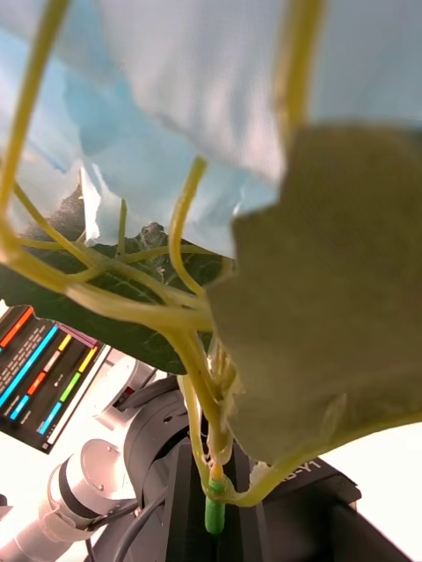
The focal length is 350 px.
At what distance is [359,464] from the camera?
0.44m

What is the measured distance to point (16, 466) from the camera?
151.2 centimetres

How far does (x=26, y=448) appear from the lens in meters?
1.55

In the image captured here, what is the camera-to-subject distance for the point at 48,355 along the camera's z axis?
170.1cm

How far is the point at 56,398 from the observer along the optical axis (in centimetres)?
167.4

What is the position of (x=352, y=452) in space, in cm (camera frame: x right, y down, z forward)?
(19.5, 22.8, 45.6)

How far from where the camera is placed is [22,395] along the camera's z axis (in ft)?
5.20

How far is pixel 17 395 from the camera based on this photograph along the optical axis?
5.148ft

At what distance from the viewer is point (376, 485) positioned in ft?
1.34

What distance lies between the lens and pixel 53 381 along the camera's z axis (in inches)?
66.17
